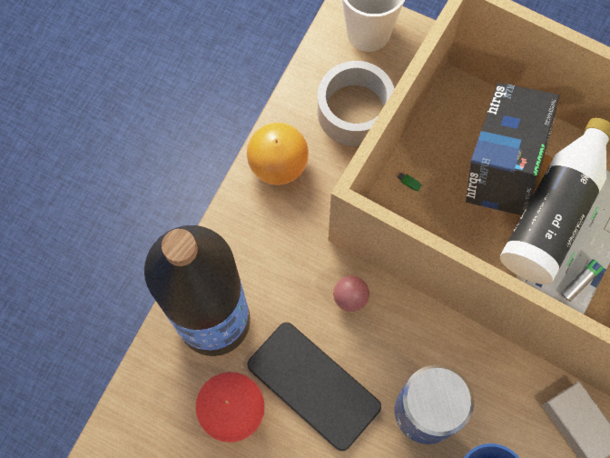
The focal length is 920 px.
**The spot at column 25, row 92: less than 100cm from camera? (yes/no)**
no

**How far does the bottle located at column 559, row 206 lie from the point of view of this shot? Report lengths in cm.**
96.8

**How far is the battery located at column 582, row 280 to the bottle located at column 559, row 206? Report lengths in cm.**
8.4

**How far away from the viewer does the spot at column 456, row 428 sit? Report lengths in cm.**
95.4

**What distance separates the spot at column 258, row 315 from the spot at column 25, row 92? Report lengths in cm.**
102.3

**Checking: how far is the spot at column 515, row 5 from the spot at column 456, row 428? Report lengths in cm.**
46.9

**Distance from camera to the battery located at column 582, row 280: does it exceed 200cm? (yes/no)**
no

